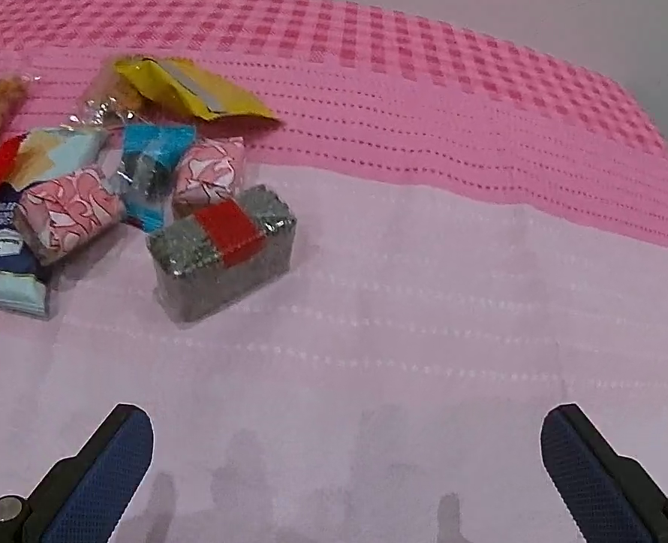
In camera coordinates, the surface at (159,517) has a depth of 14.4 centimetres.
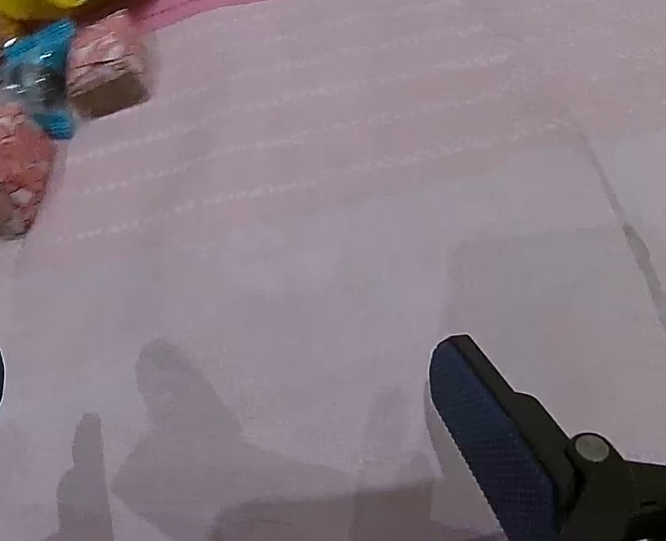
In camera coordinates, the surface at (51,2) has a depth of 21.0 centimetres.
